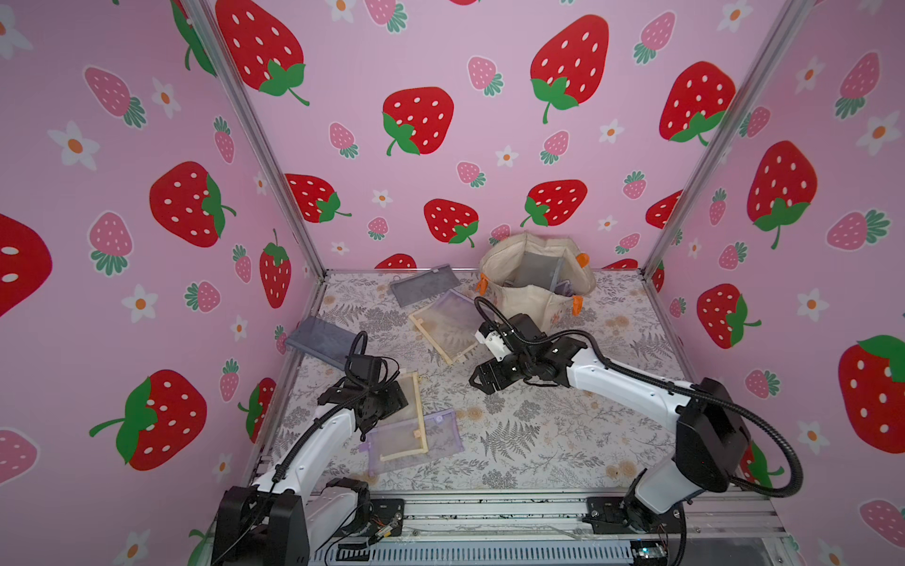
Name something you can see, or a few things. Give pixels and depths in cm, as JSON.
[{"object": "aluminium frame rail front", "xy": [422, 509], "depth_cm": 77.9}]
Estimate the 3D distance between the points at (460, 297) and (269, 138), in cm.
69.5
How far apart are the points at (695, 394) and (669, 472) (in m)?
0.158
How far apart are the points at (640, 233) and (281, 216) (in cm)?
115.8
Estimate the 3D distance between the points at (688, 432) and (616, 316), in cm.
72.6
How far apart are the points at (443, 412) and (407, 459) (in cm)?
14.3
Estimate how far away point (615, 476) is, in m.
0.811
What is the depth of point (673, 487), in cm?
55.6
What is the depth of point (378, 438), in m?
0.866
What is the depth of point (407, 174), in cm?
98.7
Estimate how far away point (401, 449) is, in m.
0.843
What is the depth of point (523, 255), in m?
1.060
